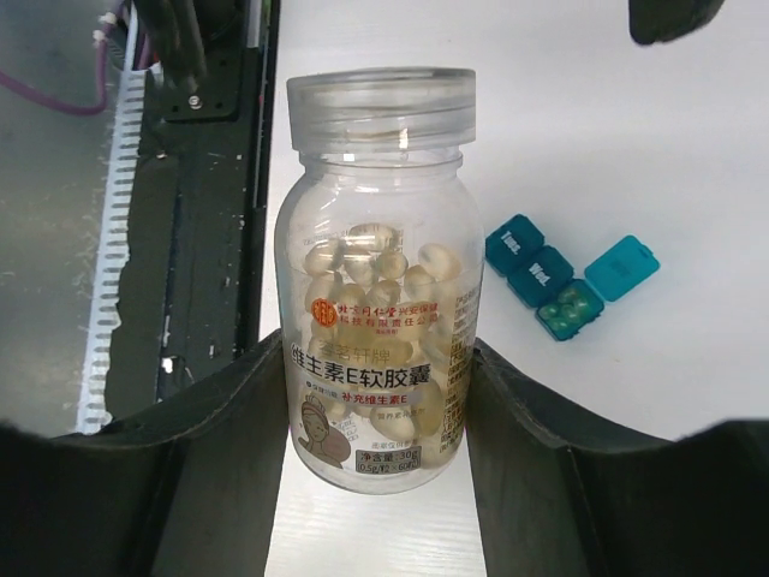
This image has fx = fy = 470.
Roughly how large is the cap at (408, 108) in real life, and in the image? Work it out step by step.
Physical size: about 3.7 cm
Endpoints: (290, 112), (475, 107)
Apparent size = sqrt((475 - 290)^2 + (112 - 107)^2) = 185 px
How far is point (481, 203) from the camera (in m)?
0.351
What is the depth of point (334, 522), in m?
0.324
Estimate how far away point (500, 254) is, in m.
0.320
